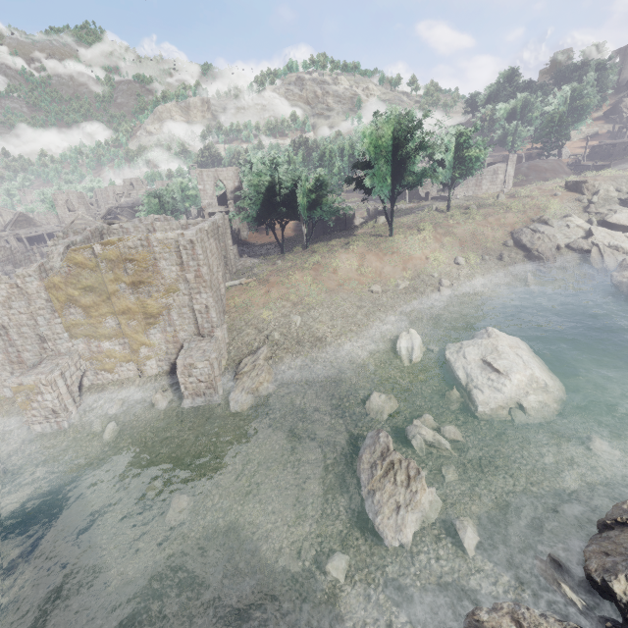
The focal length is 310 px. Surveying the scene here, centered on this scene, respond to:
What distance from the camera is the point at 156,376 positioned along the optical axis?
2230cm

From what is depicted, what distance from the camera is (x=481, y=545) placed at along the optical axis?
11.2 metres

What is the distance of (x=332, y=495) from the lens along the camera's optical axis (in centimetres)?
1375

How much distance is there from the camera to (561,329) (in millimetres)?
24109

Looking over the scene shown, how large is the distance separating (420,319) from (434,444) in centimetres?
1251

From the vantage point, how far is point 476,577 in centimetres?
1033

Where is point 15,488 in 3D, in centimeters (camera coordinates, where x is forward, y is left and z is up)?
(1634, 1555, -907)

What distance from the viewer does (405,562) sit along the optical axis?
11.0 m

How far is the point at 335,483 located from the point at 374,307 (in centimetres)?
1606

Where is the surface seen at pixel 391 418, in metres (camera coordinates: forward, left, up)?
(17.20, -4.22, -5.73)

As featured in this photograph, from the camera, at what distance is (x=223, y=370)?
22.0m

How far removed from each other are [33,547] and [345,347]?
18.9 meters

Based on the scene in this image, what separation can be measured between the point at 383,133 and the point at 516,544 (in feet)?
103

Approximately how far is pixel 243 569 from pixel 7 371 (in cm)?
2100

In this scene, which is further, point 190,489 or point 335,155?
point 335,155

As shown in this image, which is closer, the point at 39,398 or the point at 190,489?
the point at 190,489

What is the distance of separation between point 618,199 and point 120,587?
179ft

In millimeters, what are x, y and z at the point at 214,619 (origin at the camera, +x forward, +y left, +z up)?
(10398, 3298, -10122)

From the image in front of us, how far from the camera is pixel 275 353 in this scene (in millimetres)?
22859

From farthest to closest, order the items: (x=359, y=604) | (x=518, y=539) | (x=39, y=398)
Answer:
(x=39, y=398), (x=518, y=539), (x=359, y=604)

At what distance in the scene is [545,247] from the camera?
32.9 m

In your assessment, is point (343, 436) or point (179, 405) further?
point (179, 405)

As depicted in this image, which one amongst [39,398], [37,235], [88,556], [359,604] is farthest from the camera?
[37,235]
